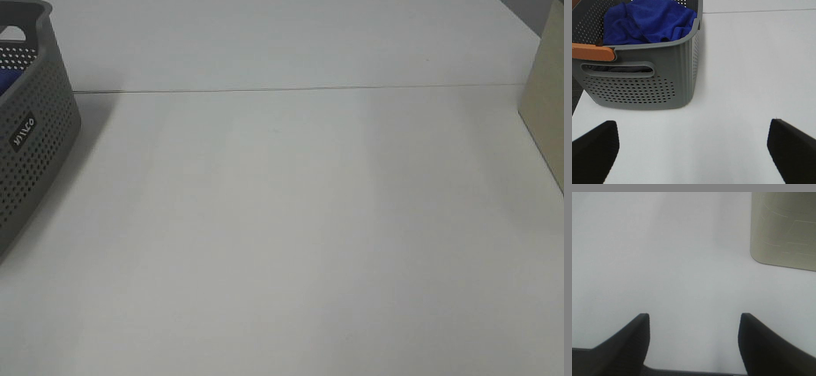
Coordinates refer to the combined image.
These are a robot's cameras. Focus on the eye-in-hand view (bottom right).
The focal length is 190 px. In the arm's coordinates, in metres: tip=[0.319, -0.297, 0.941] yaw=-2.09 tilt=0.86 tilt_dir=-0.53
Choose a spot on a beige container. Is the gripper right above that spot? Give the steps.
Beige container: pixel (783, 228)
Spot straight below the gripper: (688, 360)
Offset right in the picture ~ 0.157 m
Offset up in the picture ~ 0.195 m
Picture right, in the arm's axes = (cos(yaw), sin(yaw)) = (cos(-2.09), sin(-2.09)) = (-0.496, -0.868)
Picture up, in the arm's axes = (-sin(yaw), cos(yaw)) = (0.868, -0.496)
Move = offset right * picture right + offset up * picture up = 0.157 * (-0.496, -0.868) + 0.195 * (0.868, -0.496) = (0.091, -0.233) m
Target = tip + move = (0.319, -0.297) + (0.091, -0.233) = (0.410, -0.530) m
Distance to move = sqrt(0.091**2 + (-0.233)**2) = 0.250 m
Lined up (within 0.02 m)? 0.250 >= 0.02, so no
